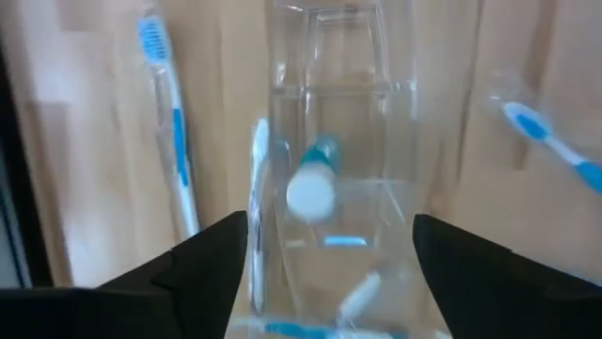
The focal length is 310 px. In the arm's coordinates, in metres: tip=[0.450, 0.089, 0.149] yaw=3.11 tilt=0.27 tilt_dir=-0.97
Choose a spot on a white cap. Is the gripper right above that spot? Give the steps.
White cap: at (310, 191)
Where the gripper would land: (344, 176)
Gap right in the picture ≈ -0.012 m
Gap up in the picture ≈ 0.006 m, ignoring height (the point only appears below the landing spot because of the viewpoint)
Picture right, in the arm's axes = (cos(yaw), sin(yaw)) = (cos(3.11), sin(3.11)) = (-1.000, 0.032)
Picture up, in the arm's axes = (-sin(yaw), cos(yaw)) = (-0.032, -1.000)
Move = gap right × picture right + gap up × picture up = -0.012 × (-1.000, 0.032) + 0.006 × (-0.032, -1.000) = (0.012, -0.006) m
Target = tip + move = (0.450, 0.089) + (0.012, -0.006) = (0.462, 0.083) m
Distance to move = √(0.012² + (-0.006)²) = 0.013 m
Lined up (within 0.02 m)? 0.013 < 0.02, so yes
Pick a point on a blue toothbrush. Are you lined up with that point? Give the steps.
Blue toothbrush: at (525, 118)
Where the gripper would land: (344, 176)
Gap right in the picture ≈ 0.119 m
Gap up in the picture ≈ 0.042 m
Picture right, in the arm's axes = (cos(yaw), sin(yaw)) = (cos(3.11), sin(3.11)) = (-1.000, 0.032)
Picture up, in the arm's axes = (-sin(yaw), cos(yaw)) = (-0.032, -1.000)
Move = gap right × picture right + gap up × picture up = 0.119 × (-1.000, 0.032) + 0.042 × (-0.032, -1.000) = (-0.120, -0.038) m
Target = tip + move = (0.450, 0.089) + (-0.120, -0.038) = (0.330, 0.051) m
Distance to move = √((-0.120)² + (-0.038)²) = 0.126 m
Lined up (within 0.02 m)? 0.126 ≥ 0.02, so no
